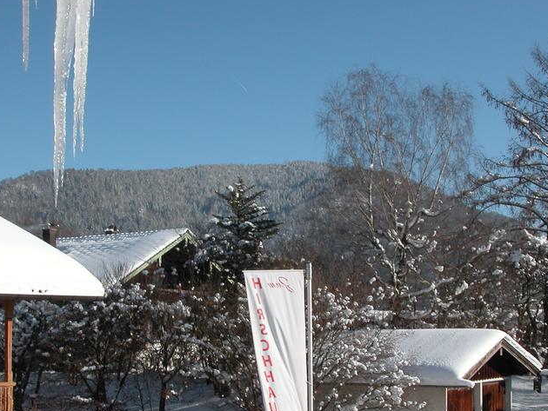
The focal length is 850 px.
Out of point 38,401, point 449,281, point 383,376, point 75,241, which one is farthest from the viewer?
point 75,241

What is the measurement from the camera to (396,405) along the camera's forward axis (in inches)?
897

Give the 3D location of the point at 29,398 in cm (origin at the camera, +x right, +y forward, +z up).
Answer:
(-829, 2837, -653)

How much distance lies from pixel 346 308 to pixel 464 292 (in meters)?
14.5

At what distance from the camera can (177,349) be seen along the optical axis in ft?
91.2

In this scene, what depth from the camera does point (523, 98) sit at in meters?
36.8

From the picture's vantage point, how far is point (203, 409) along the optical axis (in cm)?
2814

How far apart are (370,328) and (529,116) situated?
16255 millimetres

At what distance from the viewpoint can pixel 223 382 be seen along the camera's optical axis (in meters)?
23.0

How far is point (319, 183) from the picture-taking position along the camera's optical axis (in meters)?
39.6

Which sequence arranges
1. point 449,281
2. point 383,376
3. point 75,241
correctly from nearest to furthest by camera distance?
point 383,376 → point 449,281 → point 75,241

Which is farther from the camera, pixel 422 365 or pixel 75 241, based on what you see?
pixel 75 241

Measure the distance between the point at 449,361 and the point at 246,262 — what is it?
16.3 m

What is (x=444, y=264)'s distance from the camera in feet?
125

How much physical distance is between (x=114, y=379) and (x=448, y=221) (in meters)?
19.0

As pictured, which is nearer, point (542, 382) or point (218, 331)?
point (218, 331)

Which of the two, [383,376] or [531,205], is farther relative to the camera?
[531,205]

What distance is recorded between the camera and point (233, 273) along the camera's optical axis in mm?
38780

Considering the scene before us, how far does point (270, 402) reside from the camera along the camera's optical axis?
40.0 feet

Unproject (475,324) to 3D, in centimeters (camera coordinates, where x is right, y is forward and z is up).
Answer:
(851, 3570, -504)

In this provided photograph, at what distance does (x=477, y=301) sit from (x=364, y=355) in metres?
14.9

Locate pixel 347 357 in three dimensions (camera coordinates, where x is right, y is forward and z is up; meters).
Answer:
(1.97, 22.59, -4.08)

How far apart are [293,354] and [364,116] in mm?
24573
